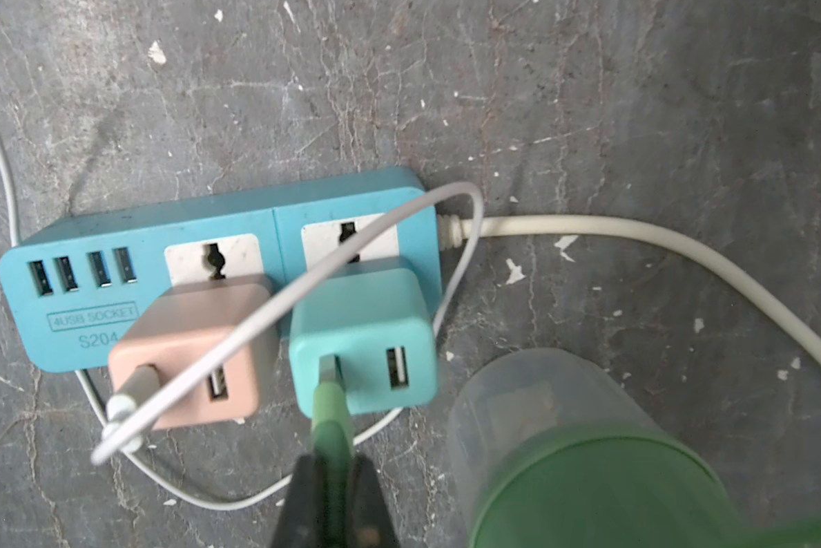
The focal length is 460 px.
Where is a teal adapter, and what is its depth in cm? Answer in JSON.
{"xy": [364, 317], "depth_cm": 12.8}
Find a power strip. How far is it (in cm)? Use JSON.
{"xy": [92, 268], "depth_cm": 16.6}
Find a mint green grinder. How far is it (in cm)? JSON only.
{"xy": [590, 498], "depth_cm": 13.5}
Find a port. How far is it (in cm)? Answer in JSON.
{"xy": [37, 265], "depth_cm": 16.8}
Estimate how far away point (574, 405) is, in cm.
16.8
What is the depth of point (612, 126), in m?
0.184
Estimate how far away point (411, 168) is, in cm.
18.7
